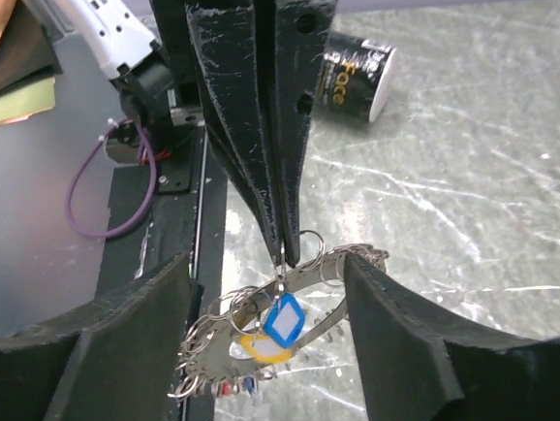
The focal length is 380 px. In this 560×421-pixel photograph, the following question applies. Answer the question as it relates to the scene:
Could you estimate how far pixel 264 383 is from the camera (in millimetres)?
407

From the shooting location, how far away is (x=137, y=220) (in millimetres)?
499

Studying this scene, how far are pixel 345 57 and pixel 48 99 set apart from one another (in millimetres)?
485

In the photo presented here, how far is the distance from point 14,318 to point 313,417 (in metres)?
0.38

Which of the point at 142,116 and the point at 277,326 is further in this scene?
the point at 142,116

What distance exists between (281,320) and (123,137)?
1.563ft

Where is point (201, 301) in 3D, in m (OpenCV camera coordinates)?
(-0.095, 0.109, 0.456)

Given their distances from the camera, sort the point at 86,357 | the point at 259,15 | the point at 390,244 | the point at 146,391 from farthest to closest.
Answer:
the point at 390,244 > the point at 259,15 > the point at 146,391 > the point at 86,357

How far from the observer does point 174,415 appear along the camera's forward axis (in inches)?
15.71

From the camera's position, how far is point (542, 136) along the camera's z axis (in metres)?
0.53

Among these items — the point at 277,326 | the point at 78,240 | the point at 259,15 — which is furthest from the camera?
the point at 78,240

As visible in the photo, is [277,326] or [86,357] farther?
[277,326]

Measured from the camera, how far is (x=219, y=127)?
0.18m

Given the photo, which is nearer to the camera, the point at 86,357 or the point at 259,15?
the point at 86,357

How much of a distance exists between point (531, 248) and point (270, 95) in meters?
0.44

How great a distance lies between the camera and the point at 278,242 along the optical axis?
0.603ft

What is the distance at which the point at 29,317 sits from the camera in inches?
18.03

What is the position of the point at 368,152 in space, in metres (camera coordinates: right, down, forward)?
(0.124, -0.081, 0.534)

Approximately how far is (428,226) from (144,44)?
15.81 inches

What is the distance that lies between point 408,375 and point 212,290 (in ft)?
1.33

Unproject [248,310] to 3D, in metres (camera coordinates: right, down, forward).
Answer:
(-0.016, 0.051, 0.193)

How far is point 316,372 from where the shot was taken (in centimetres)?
40.8

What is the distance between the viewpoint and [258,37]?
0.14m
